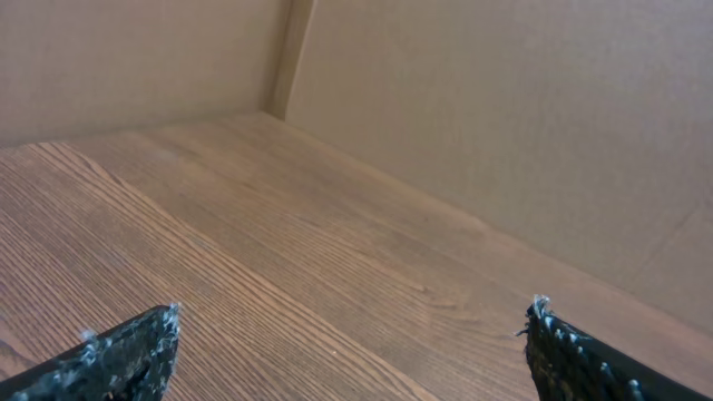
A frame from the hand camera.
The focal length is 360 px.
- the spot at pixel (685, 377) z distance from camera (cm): 40
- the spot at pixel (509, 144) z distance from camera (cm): 56
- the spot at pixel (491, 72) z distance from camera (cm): 54
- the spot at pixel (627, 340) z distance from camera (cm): 43
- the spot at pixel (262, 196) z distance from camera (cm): 48
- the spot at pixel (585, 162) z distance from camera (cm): 52
